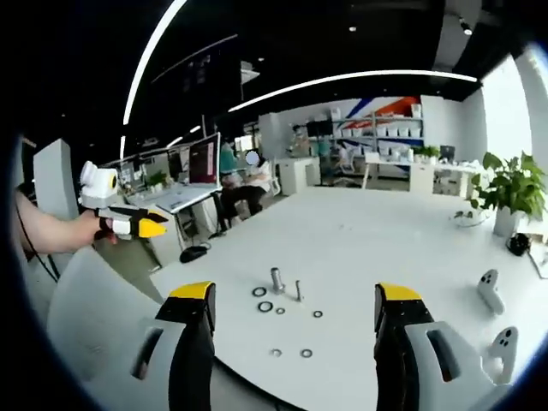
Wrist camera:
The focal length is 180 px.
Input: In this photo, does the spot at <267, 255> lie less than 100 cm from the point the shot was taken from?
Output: yes
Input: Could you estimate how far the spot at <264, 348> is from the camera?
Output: 24.7 cm
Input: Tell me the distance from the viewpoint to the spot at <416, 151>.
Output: 267.6 cm
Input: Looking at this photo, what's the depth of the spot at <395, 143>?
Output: 435.0 cm
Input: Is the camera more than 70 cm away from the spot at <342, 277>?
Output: no
